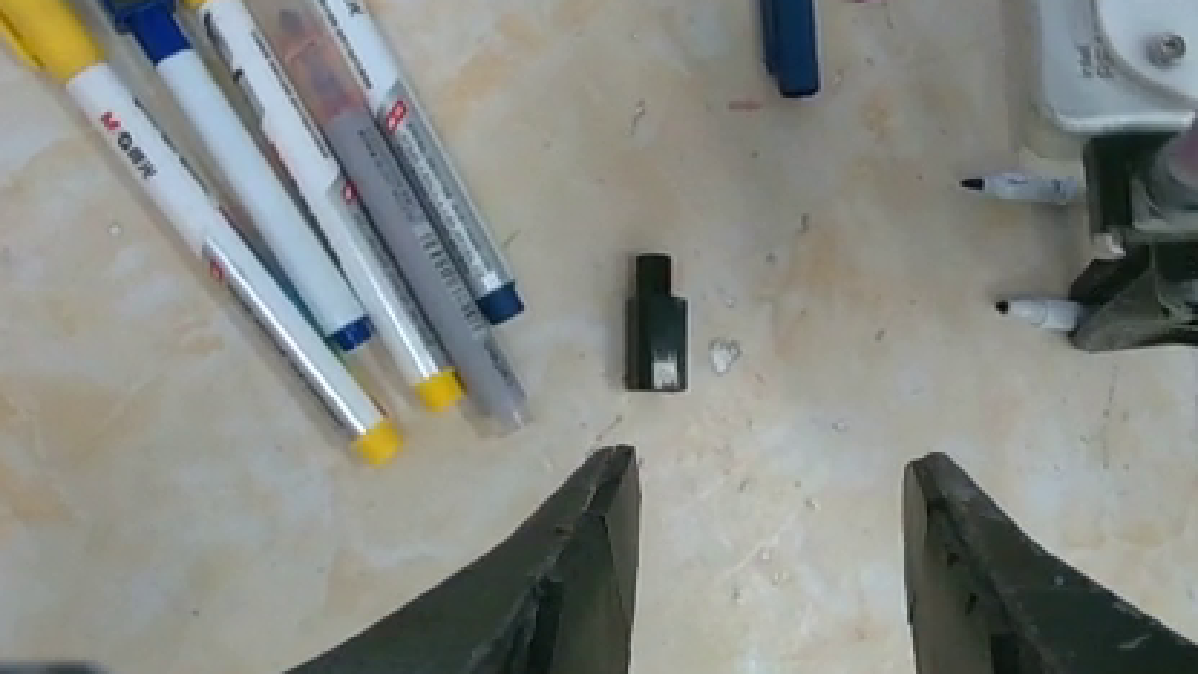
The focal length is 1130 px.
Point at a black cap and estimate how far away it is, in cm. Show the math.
Pixel: (658, 324)
Opposite edges: (656, 390), (660, 254)
Size in the image = √((660 − 656)² + (390 − 254)²) = 136 px
Real size ≈ 3.3 cm
Depth = focal length × real size ÷ size in the image = 1130 × 3.3 ÷ 136 = 27.4 cm
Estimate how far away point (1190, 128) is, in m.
0.157
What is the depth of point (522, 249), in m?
0.272
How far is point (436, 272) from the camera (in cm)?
25.1
